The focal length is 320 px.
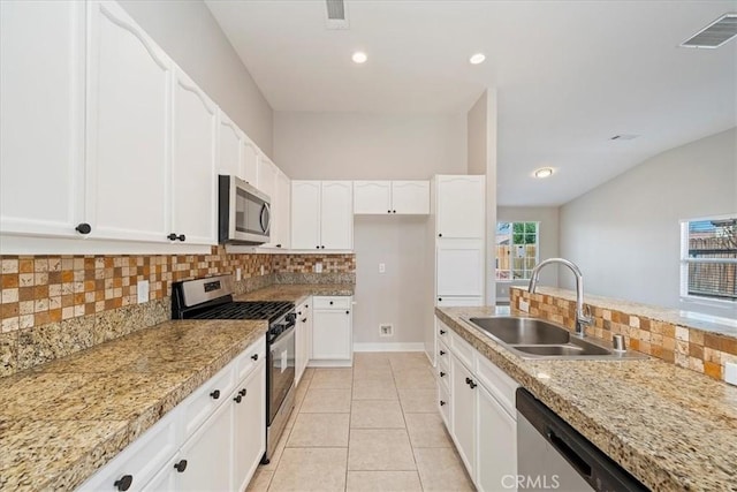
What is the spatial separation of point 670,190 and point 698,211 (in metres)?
0.61

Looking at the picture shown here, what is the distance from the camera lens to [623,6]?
7.77 feet

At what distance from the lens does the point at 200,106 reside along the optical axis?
170cm

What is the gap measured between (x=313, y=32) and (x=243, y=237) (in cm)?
183

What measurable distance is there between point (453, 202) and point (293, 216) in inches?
72.2

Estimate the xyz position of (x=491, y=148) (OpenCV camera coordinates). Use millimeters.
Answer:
(1349, -1077, 3547)

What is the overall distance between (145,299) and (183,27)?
1.76 metres

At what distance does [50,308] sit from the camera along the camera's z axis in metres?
1.19

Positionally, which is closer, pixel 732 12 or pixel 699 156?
pixel 732 12

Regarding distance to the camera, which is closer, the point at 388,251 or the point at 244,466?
the point at 244,466

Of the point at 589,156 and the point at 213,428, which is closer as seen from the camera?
the point at 213,428

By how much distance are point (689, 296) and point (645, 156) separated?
2.48 metres

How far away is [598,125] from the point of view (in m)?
4.45

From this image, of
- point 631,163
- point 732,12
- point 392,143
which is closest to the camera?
point 732,12

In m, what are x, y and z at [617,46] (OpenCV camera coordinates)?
(2.19, -1.75, 2.83)

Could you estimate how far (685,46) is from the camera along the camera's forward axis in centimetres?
282

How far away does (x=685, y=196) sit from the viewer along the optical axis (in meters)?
5.16

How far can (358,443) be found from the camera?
222 centimetres

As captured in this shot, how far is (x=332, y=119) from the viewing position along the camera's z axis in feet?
13.7

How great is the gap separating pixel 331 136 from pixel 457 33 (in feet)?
6.43

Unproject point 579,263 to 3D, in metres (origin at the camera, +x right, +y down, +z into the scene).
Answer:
(4.92, 0.40, 7.50)

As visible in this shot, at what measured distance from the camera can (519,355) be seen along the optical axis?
50.6 inches

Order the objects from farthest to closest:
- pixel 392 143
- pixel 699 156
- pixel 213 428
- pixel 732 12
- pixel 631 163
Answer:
pixel 631 163 > pixel 699 156 > pixel 392 143 > pixel 732 12 > pixel 213 428
